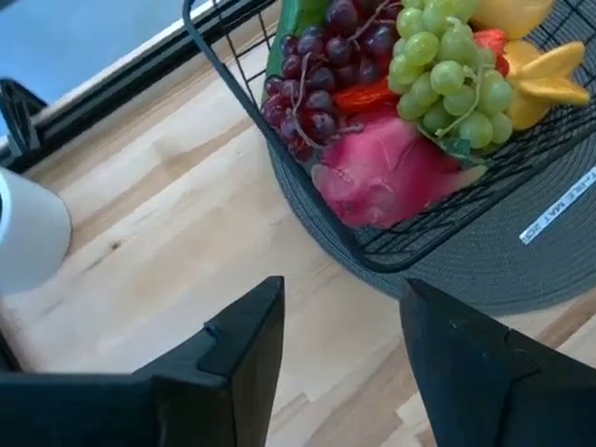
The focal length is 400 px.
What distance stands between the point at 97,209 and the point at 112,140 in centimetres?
6.7

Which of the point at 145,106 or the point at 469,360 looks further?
the point at 145,106

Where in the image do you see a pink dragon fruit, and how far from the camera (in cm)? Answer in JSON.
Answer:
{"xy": [391, 174], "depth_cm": 26.5}

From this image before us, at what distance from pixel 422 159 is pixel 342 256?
11.3 centimetres

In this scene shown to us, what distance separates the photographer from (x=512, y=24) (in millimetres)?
299

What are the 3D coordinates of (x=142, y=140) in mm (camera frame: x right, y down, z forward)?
(-146, -77, 382)

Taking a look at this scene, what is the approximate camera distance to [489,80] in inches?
8.69

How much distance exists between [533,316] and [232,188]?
0.277 metres

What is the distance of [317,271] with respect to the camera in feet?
1.122

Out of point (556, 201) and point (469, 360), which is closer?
point (469, 360)

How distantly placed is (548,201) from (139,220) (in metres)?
0.360

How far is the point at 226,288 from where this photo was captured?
1.129 feet

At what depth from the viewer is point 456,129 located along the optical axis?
0.234 metres

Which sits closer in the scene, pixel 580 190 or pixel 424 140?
pixel 424 140

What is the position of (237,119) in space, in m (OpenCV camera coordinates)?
(-0.056, -0.097, 0.381)

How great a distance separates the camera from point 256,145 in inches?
14.70

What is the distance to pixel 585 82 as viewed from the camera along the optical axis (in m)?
0.363

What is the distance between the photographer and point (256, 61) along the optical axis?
15.46 inches
